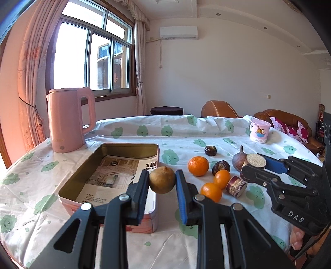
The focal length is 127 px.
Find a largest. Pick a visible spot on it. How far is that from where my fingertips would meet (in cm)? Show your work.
Where the fingertips would meet: at (161, 174), depth ≈ 13.1 cm
Largest: at (198, 168), depth ≈ 24.6 cm
Forward = object depth - fingertip depth = 24.6 - 13.1 = 11.5 cm
Right of the fingertips ≈ 7.4 cm
Down from the fingertips ≈ 2.0 cm
Straight-line distance = √(forward² + right² + down²) = √(11.5² + 7.4² + 2.0²) = 13.8 cm
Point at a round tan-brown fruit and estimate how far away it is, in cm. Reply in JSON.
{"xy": [162, 179], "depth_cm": 10.3}
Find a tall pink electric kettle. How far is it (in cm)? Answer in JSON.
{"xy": [68, 120], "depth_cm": 32.6}
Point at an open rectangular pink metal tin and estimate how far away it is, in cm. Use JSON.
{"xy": [87, 178], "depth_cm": 22.4}
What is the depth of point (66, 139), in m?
0.33
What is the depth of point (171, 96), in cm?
250.0
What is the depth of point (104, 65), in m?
1.48
